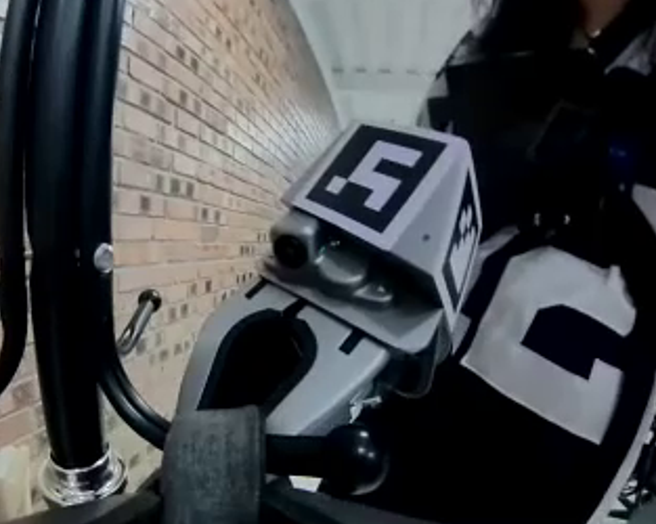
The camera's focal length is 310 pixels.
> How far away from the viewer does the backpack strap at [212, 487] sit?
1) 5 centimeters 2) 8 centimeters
2
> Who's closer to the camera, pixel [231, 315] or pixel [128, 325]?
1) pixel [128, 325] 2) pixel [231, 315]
2
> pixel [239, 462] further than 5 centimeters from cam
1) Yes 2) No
1
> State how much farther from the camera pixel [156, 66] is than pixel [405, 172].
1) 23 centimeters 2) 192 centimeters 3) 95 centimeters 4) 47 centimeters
4
